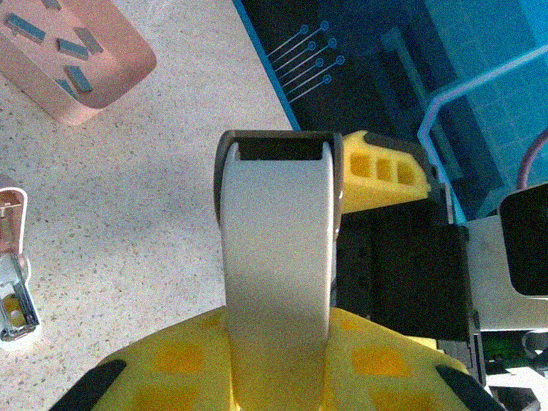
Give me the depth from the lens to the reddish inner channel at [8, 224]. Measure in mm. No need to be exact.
about 202 mm
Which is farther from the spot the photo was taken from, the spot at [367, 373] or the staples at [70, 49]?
the staples at [70, 49]
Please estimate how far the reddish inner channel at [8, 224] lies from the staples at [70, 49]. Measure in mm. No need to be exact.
about 207 mm
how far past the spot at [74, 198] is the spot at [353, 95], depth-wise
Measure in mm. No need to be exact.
about 375 mm
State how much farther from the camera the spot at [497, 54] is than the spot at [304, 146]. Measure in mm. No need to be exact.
about 460 mm
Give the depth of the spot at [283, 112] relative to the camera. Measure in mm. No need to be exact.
about 667 mm
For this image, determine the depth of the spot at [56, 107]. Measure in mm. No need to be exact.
about 278 mm
